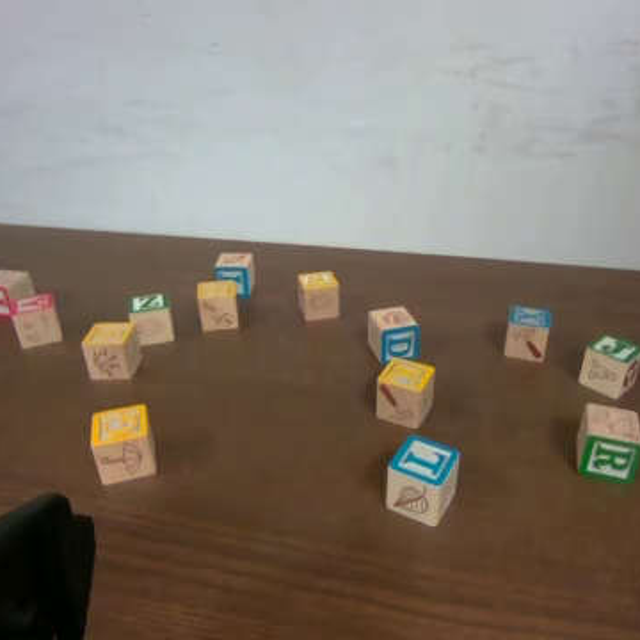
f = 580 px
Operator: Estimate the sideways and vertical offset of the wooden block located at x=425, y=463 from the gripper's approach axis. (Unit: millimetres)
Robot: Aligning the claw with the wooden block located at x=425, y=463 in the tool frame takes 34 millimetres to the right and 125 millimetres down.
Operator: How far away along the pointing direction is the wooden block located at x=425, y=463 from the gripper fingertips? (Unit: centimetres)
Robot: Roughly 17.3 centimetres ahead of the tips.
